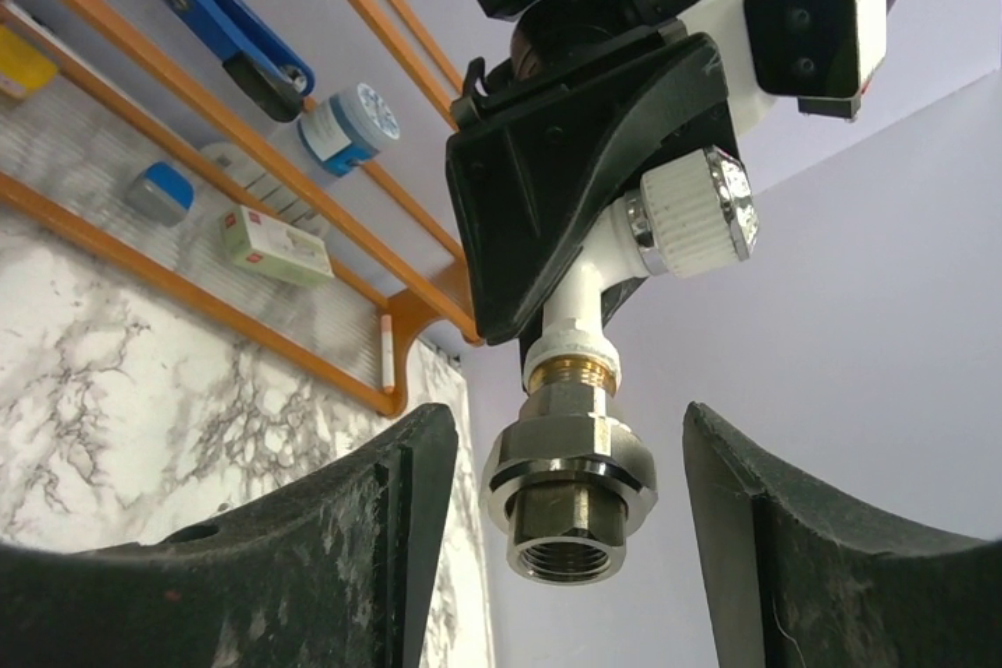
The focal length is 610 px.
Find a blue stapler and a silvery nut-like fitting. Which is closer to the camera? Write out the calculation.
Blue stapler: pixel (264, 69), depth ≈ 50.0 cm
Silvery nut-like fitting: pixel (569, 492), depth ≈ 13.0 cm
Comparison: 13.0 < 50.0
Closer: silvery nut-like fitting
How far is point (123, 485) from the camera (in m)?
0.429
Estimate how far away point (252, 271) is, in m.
0.644
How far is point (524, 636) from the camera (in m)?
0.749
